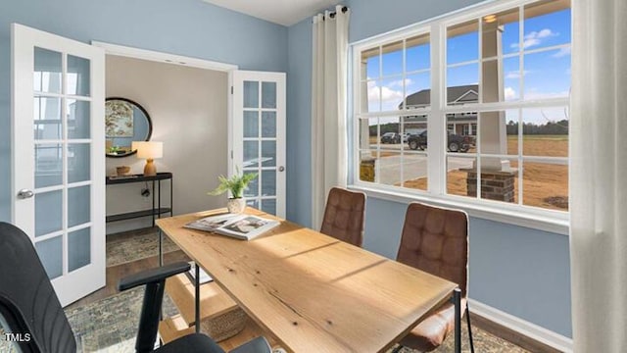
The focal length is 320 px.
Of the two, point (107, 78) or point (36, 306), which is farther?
point (107, 78)

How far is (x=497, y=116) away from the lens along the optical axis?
7.83 feet

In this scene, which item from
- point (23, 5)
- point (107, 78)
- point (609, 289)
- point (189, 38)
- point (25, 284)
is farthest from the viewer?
point (107, 78)

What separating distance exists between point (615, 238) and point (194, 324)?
218 cm

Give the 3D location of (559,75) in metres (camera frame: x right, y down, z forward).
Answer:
(1.58, -0.64, 2.07)

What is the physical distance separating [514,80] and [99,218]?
349 centimetres

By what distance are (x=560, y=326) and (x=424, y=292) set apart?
1498 millimetres

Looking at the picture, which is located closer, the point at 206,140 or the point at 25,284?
the point at 25,284

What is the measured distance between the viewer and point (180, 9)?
326 cm

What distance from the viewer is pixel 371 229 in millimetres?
3191

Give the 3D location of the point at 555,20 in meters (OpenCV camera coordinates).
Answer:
(1.57, -1.01, 2.09)

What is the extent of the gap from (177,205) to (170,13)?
293 cm

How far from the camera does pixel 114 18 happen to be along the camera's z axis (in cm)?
288

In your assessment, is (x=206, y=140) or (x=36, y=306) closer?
(x=36, y=306)

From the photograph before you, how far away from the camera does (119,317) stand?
7.67 feet

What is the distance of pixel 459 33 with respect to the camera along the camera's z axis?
2.56 meters

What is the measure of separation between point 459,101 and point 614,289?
1548 mm

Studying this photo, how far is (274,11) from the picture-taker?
3.65 metres

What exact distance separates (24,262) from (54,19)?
261 centimetres

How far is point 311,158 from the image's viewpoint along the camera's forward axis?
152 inches

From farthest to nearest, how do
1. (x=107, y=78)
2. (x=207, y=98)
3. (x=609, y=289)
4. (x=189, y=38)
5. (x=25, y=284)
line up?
1. (x=207, y=98)
2. (x=107, y=78)
3. (x=189, y=38)
4. (x=609, y=289)
5. (x=25, y=284)

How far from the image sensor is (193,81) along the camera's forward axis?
519cm

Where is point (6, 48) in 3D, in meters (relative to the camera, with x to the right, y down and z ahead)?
(-2.21, -0.92, 2.31)
